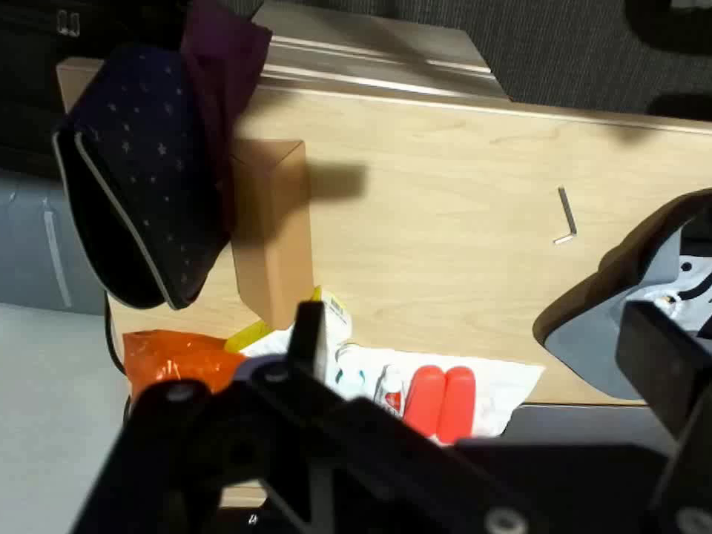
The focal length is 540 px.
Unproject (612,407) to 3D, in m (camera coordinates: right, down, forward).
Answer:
(0.313, 0.172, 0.655)

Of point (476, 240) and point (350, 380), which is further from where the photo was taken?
point (350, 380)

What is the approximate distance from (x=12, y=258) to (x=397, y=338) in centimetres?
97.8

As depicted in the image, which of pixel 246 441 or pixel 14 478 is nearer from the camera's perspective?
pixel 246 441

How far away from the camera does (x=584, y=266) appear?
53.5 cm

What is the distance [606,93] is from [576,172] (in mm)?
857

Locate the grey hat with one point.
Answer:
(660,268)

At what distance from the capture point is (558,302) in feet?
1.842

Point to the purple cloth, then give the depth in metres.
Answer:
[221,67], 0.413 metres

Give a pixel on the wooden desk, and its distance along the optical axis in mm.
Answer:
[432,222], 505 mm

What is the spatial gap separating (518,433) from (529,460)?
0.634 m

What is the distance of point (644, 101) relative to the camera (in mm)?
1203

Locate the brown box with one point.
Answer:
(274, 236)

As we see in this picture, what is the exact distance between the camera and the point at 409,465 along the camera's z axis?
8.2 cm

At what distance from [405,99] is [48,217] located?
94.3cm

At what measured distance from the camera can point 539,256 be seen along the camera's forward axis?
0.529 meters

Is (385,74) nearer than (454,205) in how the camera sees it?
No

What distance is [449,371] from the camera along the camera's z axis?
24.07 inches

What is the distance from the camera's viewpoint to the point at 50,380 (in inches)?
47.25

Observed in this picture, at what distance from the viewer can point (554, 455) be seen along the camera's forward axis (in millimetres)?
94

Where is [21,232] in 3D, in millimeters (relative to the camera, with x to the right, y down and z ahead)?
(-681, -70, 1136)
